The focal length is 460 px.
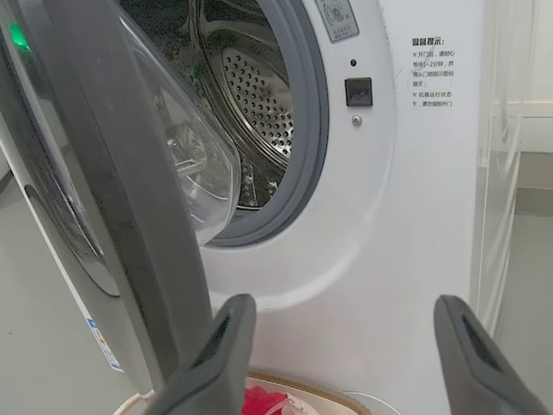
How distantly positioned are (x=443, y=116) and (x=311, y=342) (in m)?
0.283

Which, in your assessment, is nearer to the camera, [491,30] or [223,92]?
[491,30]

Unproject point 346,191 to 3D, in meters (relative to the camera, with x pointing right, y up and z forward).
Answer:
(0.061, 0.014, 0.401)

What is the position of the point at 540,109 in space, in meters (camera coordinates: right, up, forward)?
(0.605, 0.228, 0.988)

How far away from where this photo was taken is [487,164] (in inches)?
12.97

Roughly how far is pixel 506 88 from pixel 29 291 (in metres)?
1.134

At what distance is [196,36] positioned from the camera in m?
0.767

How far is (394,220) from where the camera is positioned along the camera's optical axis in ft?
1.207

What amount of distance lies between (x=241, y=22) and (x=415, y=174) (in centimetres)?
48.8

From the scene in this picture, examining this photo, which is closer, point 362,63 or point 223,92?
point 362,63

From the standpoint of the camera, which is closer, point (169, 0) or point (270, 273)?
point (270, 273)

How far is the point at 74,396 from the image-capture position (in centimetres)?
77.1

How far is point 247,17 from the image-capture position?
70.9 cm

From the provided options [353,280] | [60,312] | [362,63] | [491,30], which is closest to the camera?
[491,30]

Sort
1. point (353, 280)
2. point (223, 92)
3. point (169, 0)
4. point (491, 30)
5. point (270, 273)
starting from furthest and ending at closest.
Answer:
1. point (223, 92)
2. point (169, 0)
3. point (270, 273)
4. point (353, 280)
5. point (491, 30)

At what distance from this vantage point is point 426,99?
1.027 feet

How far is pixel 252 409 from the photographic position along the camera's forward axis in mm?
435

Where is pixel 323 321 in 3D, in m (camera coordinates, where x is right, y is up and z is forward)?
(0.047, -0.118, 0.458)

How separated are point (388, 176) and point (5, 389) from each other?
2.674 ft

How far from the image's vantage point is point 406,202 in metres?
0.355

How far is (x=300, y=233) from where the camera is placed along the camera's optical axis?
45.0 cm

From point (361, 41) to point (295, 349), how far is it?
327mm

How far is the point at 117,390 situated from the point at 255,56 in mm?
593
